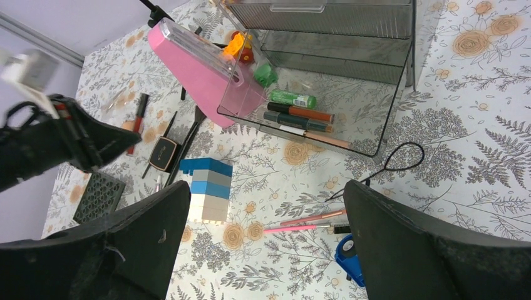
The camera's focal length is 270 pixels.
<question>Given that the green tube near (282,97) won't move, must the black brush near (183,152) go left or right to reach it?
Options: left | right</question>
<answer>right</answer>
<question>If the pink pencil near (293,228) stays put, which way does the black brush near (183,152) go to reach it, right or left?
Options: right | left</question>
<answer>right</answer>
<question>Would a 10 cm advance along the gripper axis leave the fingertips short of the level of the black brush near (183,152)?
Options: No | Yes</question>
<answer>Yes</answer>
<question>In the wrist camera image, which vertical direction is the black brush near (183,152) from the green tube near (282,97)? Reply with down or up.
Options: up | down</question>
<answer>down</answer>
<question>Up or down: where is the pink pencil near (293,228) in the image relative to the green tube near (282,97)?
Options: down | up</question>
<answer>down</answer>
